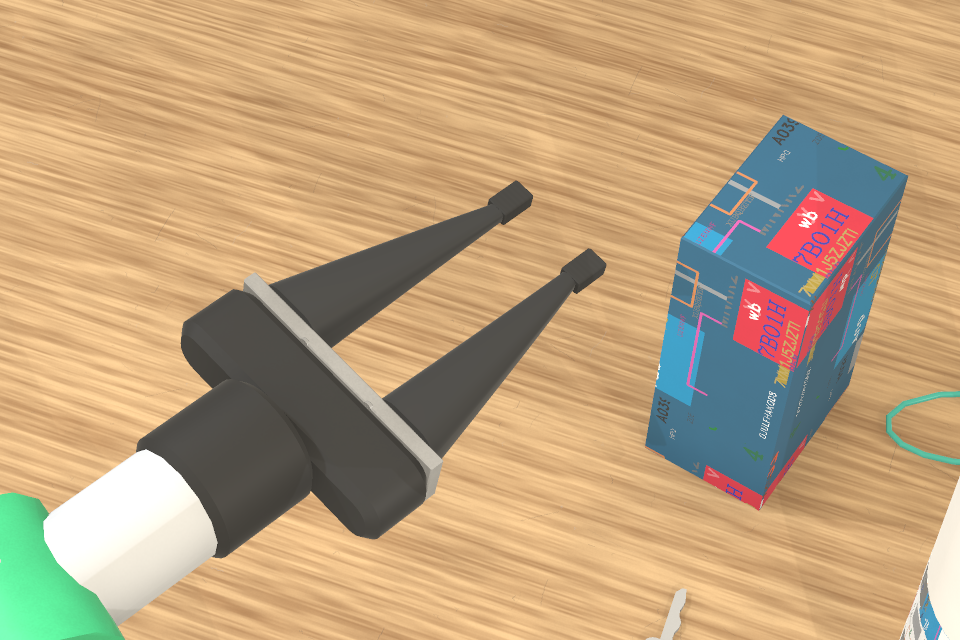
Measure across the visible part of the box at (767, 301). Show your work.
Actual size ≈ 17.9 cm
Opposite edges: (715, 486), (816, 131)
Size in pixels = √((816 − 715)² + (486 − 131)²) = 369 px
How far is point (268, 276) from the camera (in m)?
1.133
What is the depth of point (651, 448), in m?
1.073
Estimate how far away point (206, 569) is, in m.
1.023
